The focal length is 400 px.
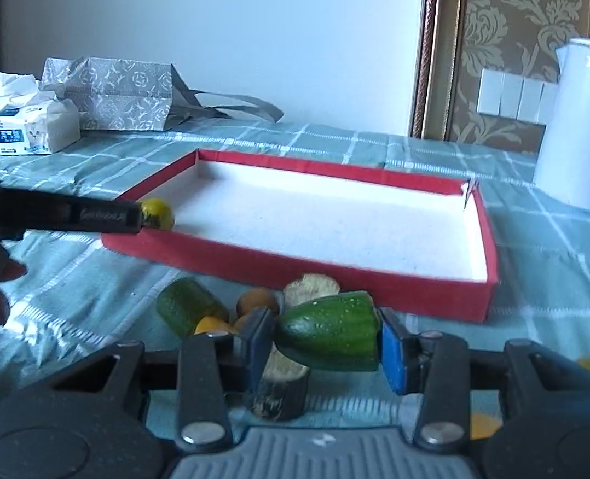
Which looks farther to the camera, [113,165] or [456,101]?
[456,101]

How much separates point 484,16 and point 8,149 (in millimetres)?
886

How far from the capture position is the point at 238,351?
0.317 ft

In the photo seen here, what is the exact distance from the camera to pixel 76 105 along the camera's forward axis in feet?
2.05

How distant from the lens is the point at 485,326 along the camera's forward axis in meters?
0.26

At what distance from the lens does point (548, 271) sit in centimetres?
31.5

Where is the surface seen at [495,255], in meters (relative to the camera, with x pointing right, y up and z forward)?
(0.143, -0.013, 0.269)

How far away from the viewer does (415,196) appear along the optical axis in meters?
0.41

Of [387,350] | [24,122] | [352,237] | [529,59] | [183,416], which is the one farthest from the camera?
[529,59]

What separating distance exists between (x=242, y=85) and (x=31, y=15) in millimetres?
746

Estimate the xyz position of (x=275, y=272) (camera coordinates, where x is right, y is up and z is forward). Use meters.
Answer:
(-0.013, -0.022, 0.274)

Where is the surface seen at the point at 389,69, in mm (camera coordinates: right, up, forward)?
(183, 336, 741)

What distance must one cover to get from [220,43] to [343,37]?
275 millimetres

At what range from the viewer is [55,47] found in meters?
0.92

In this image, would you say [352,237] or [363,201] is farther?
[363,201]

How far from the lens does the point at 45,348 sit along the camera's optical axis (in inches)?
8.56

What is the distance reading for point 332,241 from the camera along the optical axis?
0.35 metres

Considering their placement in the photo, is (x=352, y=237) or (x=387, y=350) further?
(x=352, y=237)

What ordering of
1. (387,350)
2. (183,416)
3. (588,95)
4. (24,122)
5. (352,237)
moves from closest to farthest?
(183,416), (387,350), (352,237), (588,95), (24,122)

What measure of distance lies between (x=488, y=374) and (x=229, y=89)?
2.863 ft

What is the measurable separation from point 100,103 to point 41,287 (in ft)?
1.55

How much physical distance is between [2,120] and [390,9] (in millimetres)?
736

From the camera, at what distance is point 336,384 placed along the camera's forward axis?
216 mm
